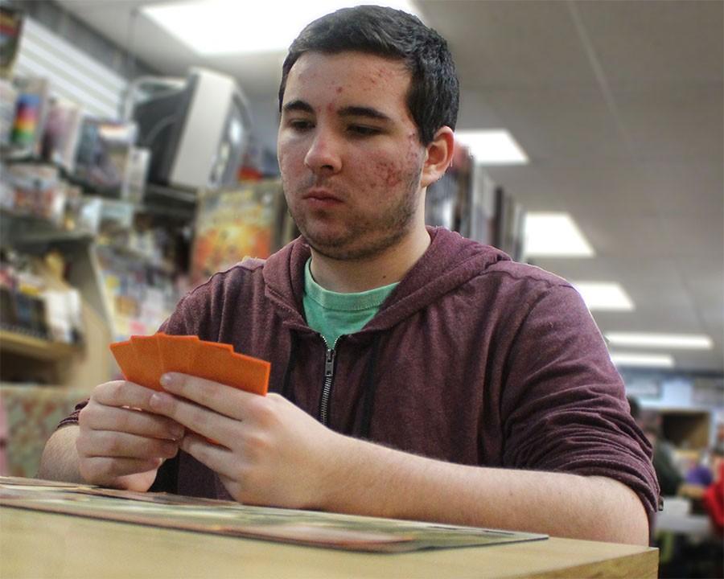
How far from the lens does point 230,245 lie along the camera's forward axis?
3205 mm

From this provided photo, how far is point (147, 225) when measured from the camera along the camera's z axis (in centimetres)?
414

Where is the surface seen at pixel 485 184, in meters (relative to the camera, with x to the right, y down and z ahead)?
(0.44, -0.38, 3.37)

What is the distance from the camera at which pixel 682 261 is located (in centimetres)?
824

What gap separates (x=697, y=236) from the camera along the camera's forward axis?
7.42 meters

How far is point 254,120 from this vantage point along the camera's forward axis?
5.91m

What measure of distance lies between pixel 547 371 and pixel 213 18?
3.72 m

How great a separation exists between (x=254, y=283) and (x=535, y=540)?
858mm

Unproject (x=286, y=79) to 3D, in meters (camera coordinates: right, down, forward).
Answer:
(-0.11, -0.32, 1.43)

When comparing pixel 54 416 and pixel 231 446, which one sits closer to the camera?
pixel 231 446

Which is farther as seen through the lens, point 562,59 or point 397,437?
point 562,59

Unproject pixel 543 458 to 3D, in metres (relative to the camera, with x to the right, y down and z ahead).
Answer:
(0.21, 0.20, 1.11)

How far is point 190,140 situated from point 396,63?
3.03 metres

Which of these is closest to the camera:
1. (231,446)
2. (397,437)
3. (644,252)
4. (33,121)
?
(231,446)

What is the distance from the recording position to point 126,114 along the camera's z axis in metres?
4.98

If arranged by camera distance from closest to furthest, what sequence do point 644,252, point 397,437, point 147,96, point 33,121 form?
point 397,437 < point 33,121 < point 147,96 < point 644,252

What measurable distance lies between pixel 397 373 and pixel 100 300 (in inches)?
104

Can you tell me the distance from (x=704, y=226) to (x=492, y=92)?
2.87 m

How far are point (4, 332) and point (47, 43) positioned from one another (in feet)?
5.92

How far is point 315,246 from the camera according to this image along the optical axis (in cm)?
134

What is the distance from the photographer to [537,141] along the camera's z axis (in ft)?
18.7

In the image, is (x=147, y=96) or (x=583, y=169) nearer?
(x=147, y=96)

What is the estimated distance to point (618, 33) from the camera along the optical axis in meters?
4.15
